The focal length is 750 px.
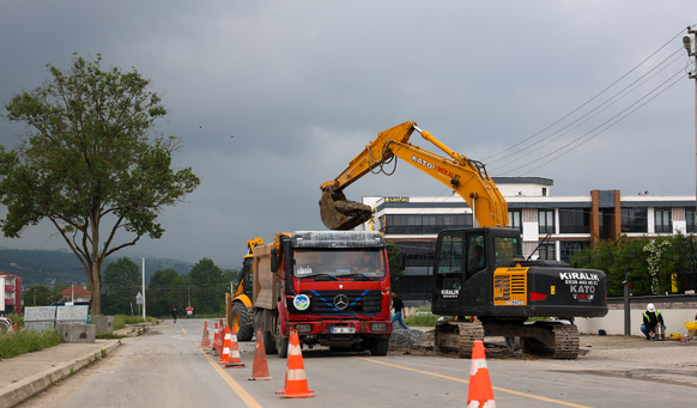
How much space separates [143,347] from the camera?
26.0 meters

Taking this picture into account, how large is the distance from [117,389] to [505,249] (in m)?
9.34

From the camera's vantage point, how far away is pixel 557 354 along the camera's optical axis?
680 inches

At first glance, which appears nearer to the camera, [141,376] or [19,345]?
[141,376]

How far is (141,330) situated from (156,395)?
121 feet

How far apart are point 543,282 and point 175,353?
1083 cm

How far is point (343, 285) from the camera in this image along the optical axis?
1754cm

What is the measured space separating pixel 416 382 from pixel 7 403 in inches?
225

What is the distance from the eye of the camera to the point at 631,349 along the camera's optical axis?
2064 centimetres

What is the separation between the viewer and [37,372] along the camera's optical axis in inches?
514

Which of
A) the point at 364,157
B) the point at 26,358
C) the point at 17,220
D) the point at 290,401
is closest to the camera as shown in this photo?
the point at 290,401

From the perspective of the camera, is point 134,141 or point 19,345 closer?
point 19,345

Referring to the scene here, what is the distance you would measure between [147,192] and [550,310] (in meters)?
31.3

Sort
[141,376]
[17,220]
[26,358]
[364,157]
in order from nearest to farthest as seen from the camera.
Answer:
[141,376] → [26,358] → [364,157] → [17,220]

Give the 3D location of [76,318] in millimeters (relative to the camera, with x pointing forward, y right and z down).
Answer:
(30040, -10913, 4606)

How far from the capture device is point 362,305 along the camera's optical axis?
57.5 feet

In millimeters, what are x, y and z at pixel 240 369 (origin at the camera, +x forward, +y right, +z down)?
(15052, -2178, 3323)

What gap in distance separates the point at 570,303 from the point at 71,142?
3351 cm

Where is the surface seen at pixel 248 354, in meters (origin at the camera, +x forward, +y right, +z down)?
(19.35, -2.58, 3.90)

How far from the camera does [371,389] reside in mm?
10615

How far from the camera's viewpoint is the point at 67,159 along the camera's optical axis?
41.5 meters

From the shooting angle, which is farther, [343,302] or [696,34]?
[696,34]

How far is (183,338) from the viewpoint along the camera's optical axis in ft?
117
